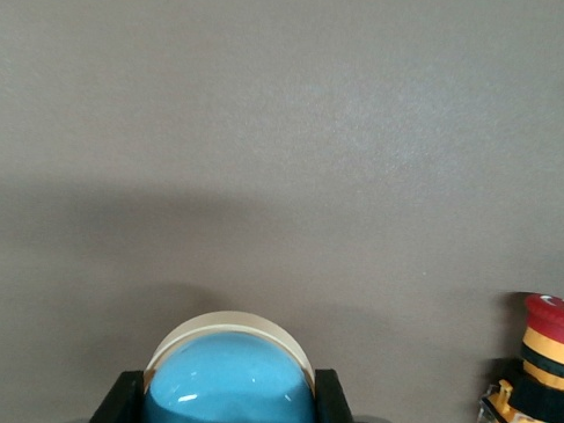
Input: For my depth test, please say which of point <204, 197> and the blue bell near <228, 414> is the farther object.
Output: Point <204, 197>
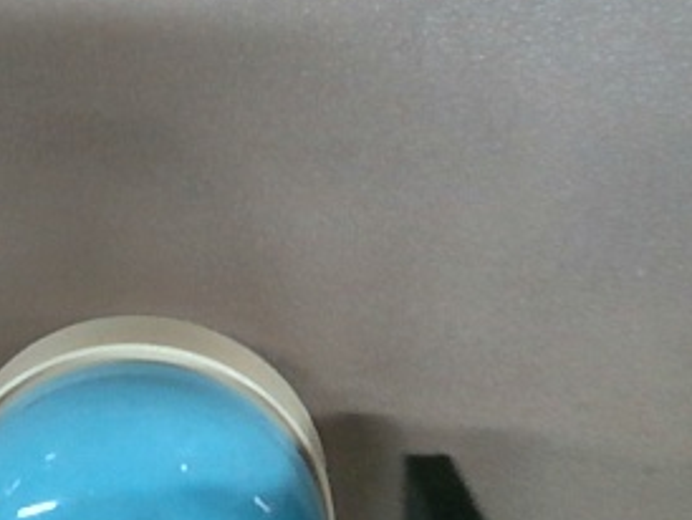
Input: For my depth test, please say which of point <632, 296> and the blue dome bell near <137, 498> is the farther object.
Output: Point <632, 296>
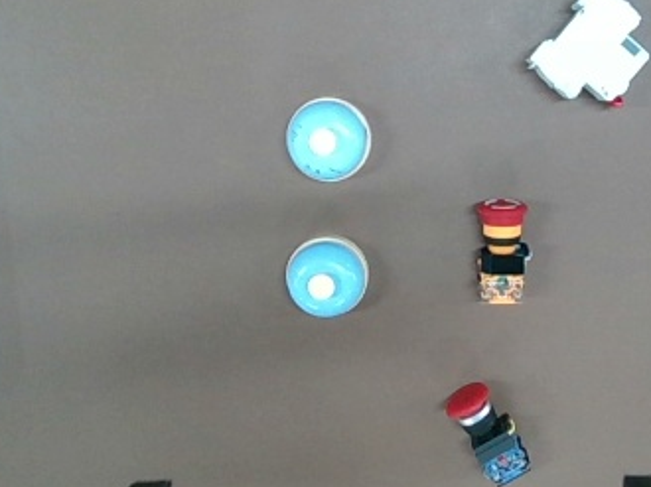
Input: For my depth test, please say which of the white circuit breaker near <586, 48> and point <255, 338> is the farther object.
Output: Point <255, 338>
